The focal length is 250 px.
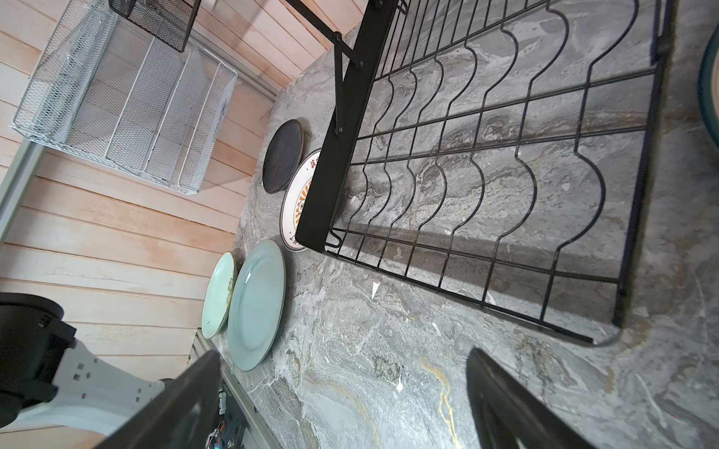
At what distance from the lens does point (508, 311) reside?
0.176 metres

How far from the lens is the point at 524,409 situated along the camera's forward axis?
6.6cm

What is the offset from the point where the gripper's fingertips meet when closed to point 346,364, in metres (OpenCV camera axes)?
(0.007, 0.110, 0.204)

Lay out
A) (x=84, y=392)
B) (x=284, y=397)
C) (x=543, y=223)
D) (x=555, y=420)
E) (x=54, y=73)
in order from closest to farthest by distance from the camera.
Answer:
(x=555, y=420), (x=543, y=223), (x=84, y=392), (x=284, y=397), (x=54, y=73)

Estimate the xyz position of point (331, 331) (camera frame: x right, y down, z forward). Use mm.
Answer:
(-13, 137, 331)

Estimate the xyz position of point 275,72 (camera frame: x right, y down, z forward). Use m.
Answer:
(-0.203, -0.423, 0.767)

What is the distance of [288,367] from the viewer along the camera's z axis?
37.7 cm

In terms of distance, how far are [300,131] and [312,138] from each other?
1.52 inches

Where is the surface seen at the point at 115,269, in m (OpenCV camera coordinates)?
(-0.560, 0.114, 0.624)

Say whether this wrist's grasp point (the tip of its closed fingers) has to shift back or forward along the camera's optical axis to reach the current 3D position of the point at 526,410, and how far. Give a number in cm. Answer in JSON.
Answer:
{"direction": "back", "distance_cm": 2.9}

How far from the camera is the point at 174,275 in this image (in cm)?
70.4

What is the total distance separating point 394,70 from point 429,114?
103 mm

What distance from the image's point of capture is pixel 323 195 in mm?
338

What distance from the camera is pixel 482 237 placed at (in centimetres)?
22.4

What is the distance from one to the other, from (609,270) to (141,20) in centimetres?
81.1

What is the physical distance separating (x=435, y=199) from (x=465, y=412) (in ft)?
0.585

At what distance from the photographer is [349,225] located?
1.091 feet

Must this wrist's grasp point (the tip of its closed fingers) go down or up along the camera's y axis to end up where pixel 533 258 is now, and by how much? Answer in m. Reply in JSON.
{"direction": "up", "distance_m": 0.023}

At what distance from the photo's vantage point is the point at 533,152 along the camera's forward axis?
0.211 meters

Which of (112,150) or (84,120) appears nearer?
(112,150)

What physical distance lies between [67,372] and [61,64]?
54.9 centimetres

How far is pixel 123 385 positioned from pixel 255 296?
8.89 inches

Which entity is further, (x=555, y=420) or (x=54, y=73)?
(x=54, y=73)

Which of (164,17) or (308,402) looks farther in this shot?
(164,17)

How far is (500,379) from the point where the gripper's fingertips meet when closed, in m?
0.053

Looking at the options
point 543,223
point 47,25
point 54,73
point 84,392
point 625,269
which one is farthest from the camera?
point 47,25

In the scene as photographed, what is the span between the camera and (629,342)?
0.147 meters
